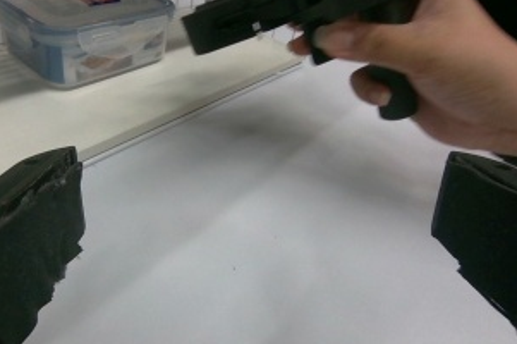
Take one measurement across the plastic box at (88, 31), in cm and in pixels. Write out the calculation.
Real size ≈ 12.6 cm
Edge pixels: (4, 39), (168, 24)
Apparent size = √((168 − 4)² + (39 − 24)²) = 165 px
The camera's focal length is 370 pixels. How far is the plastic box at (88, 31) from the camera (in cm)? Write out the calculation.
Distance = focal length × real size ÷ apparent size = 370 × 12.6 ÷ 165 = 28.3 cm
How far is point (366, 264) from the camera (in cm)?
21.9
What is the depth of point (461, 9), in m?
0.194
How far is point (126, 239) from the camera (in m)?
0.204
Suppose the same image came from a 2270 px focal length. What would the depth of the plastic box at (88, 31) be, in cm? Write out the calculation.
Distance = focal length × real size ÷ apparent size = 2270 × 12.6 ÷ 165 = 173.3 cm
